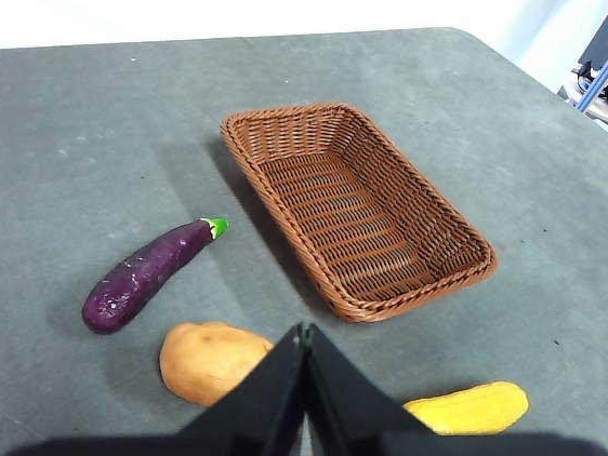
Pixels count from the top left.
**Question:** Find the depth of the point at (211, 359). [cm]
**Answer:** 34.8 cm.

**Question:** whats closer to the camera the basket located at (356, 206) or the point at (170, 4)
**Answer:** The basket located at (356, 206) is closer to the camera.

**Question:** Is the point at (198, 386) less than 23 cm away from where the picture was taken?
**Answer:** no

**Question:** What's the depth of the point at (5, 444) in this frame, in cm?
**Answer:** Around 32.9 cm.

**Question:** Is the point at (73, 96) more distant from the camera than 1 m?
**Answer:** no

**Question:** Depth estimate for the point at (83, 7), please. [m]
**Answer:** Maybe 0.659 m.

